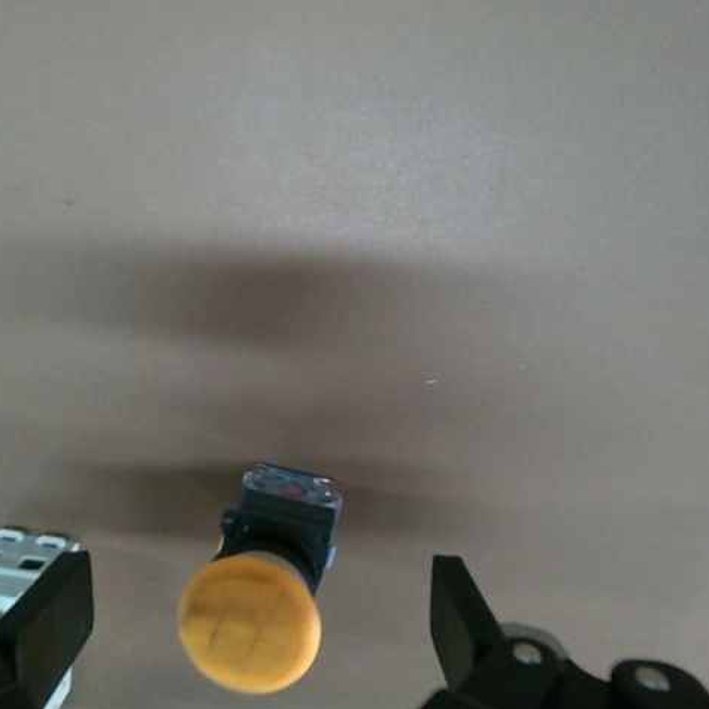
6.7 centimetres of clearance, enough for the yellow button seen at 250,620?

yes

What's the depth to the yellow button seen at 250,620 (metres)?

0.148 metres

